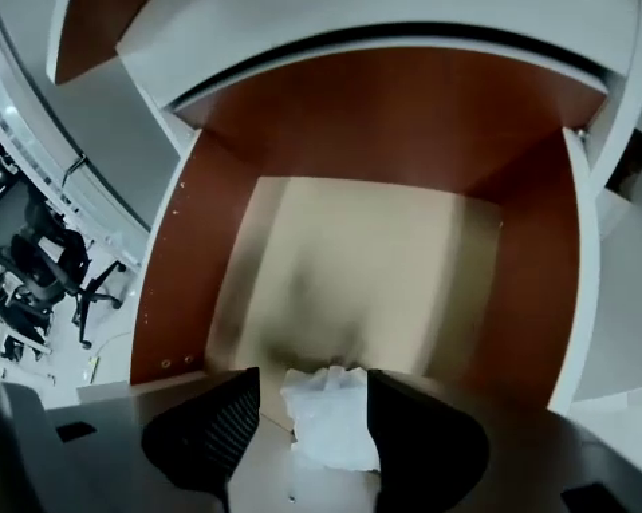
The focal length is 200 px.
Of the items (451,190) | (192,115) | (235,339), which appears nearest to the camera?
(192,115)

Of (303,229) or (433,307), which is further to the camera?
(303,229)

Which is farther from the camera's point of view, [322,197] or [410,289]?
[322,197]

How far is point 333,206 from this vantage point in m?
0.229

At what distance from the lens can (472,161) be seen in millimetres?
136

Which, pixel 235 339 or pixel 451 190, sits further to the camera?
pixel 235 339

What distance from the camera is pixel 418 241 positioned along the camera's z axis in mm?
195

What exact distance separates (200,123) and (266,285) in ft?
0.629

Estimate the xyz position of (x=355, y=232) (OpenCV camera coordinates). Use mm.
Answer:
(37, -26, 216)

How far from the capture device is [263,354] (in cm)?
21.4

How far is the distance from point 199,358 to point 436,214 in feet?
1.095

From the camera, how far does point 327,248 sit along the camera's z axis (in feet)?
0.724

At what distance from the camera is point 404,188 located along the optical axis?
0.210 metres

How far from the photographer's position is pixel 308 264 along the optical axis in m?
0.223

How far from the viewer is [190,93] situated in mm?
131

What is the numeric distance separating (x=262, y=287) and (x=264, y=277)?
12mm

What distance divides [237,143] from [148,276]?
166mm

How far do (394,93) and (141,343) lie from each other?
0.291 m

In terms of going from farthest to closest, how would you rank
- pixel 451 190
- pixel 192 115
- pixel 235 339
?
pixel 235 339
pixel 451 190
pixel 192 115

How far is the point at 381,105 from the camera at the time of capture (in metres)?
0.115

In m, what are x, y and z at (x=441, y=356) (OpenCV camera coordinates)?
(0.116, 0.093, 0.165)

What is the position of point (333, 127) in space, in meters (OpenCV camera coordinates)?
(0.011, -0.104, 0.150)

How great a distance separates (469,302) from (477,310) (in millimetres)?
11
